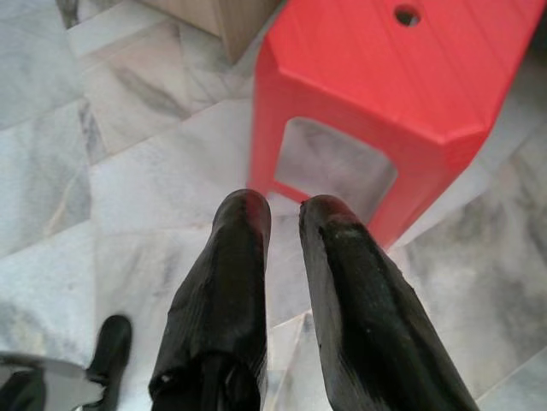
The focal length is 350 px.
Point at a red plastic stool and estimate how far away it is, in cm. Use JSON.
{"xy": [411, 77], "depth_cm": 36.7}
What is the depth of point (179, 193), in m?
0.799
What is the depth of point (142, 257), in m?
0.756
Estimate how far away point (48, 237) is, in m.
0.783
